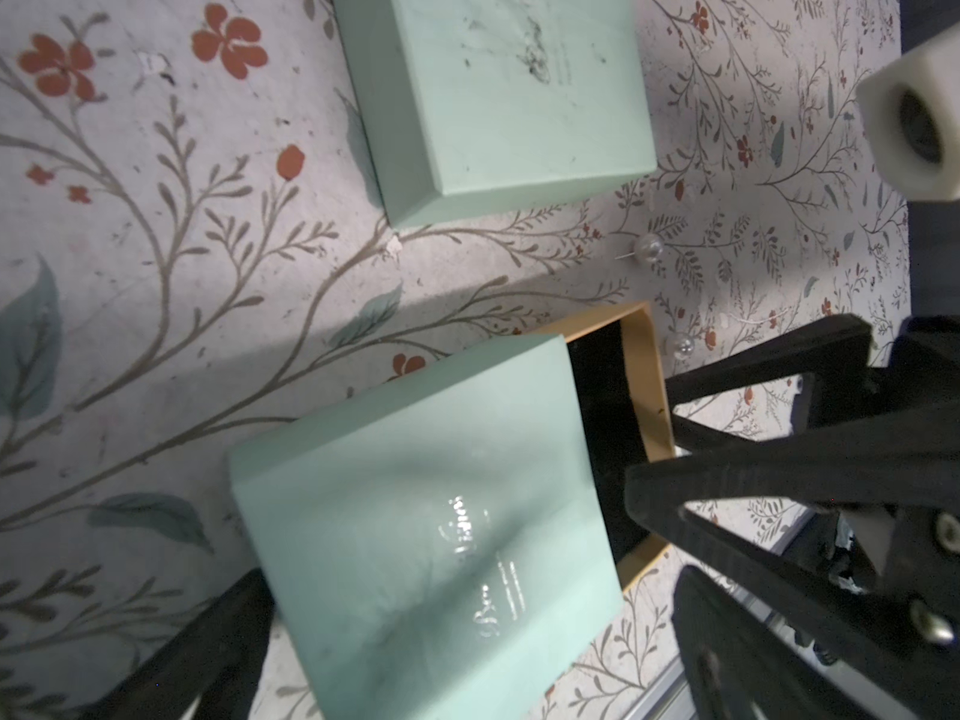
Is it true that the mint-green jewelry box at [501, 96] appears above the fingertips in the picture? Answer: yes
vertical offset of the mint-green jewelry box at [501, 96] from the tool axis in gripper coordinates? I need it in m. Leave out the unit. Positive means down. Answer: -0.10
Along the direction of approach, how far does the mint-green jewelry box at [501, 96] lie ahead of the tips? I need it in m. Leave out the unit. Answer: 0.06
